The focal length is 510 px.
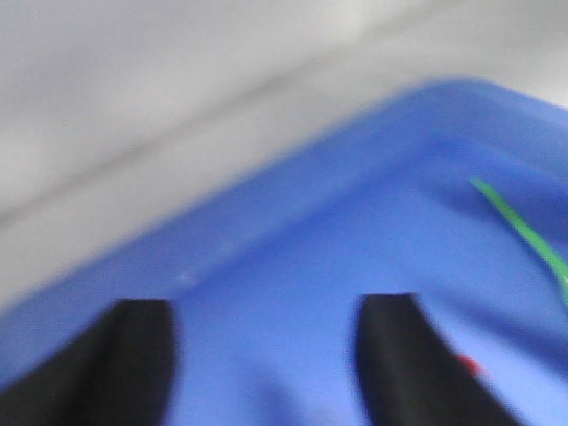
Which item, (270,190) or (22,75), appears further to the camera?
(22,75)

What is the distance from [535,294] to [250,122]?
0.241 metres

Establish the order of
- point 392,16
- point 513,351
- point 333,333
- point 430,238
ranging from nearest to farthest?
1. point 513,351
2. point 333,333
3. point 430,238
4. point 392,16

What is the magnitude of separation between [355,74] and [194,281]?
238mm

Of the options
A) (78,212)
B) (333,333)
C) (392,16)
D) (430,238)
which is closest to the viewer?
(333,333)

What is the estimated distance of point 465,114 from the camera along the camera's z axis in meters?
0.318

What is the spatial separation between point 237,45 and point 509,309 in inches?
11.05

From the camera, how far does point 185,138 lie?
0.402 metres

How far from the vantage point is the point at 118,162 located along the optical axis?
39.3 cm

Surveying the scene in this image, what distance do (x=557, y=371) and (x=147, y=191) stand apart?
26.1 centimetres

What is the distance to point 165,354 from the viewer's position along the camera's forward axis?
101 mm

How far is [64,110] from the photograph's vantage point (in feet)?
1.152

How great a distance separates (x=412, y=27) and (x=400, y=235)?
0.903ft

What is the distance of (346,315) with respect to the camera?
0.244 meters

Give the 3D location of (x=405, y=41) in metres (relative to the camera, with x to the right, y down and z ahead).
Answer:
(0.107, -0.151, 0.456)

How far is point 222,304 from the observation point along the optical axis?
0.262m

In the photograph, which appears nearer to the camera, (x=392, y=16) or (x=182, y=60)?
(x=182, y=60)

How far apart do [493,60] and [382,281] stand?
239mm

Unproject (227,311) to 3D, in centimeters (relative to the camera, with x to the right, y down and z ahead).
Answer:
(-2.8, 4.9, 25.8)

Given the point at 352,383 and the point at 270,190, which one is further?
the point at 270,190

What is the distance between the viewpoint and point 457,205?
28.4 centimetres

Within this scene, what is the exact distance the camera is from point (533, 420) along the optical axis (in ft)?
0.641

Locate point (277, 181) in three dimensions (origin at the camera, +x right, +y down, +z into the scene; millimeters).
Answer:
(-4, -18, 293)
